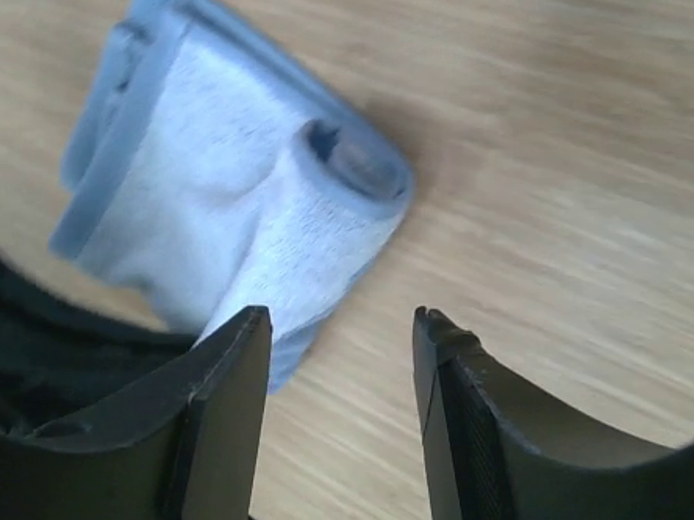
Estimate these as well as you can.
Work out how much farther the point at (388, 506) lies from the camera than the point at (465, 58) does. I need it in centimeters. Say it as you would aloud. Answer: Eleven centimetres
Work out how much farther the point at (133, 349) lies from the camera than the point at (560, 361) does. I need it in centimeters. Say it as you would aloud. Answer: Four centimetres
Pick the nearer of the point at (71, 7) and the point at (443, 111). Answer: The point at (443, 111)
